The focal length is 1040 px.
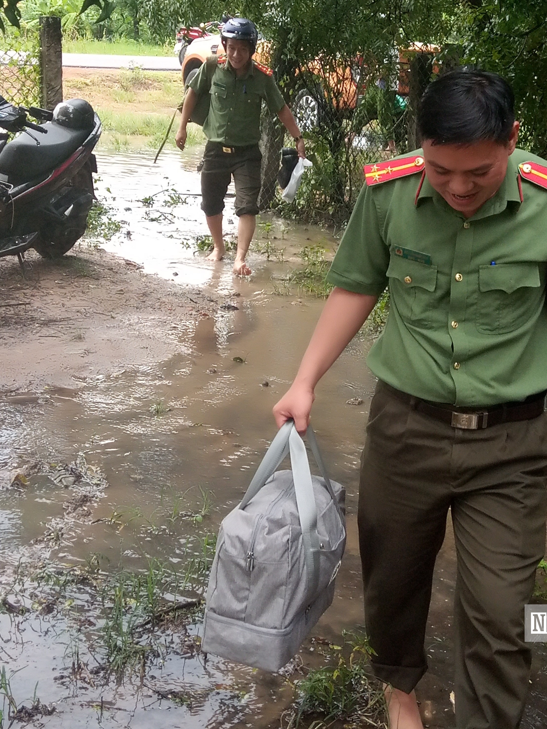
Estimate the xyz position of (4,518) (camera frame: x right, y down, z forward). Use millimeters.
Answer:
(-969, 552, 3768)

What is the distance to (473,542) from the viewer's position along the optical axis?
8.08ft

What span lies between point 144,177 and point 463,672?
973cm

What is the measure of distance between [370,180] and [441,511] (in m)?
0.83

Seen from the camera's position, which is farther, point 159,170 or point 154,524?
point 159,170

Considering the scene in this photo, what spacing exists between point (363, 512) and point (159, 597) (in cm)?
93

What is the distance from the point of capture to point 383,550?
2.67m

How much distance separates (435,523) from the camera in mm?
2613

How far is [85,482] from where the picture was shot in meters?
4.13

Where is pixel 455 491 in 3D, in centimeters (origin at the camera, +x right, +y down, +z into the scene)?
(43, 30, 251)

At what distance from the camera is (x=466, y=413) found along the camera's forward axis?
2.45 meters

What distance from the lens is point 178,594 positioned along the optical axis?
11.0ft

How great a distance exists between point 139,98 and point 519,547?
18.5 meters

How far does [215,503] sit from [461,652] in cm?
172

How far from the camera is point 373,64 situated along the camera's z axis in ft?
28.2

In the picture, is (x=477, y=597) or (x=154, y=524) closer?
(x=477, y=597)

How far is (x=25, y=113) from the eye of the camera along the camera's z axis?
22.7ft

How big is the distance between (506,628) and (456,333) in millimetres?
670

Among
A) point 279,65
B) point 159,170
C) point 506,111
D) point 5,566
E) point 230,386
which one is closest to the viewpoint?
point 506,111

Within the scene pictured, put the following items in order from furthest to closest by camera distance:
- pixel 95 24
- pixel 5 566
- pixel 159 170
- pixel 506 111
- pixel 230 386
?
pixel 159 170 > pixel 230 386 > pixel 5 566 > pixel 95 24 > pixel 506 111

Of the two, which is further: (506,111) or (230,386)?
(230,386)

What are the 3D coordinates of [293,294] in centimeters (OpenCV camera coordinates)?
(14, -49, 724)

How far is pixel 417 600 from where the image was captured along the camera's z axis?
2.71m
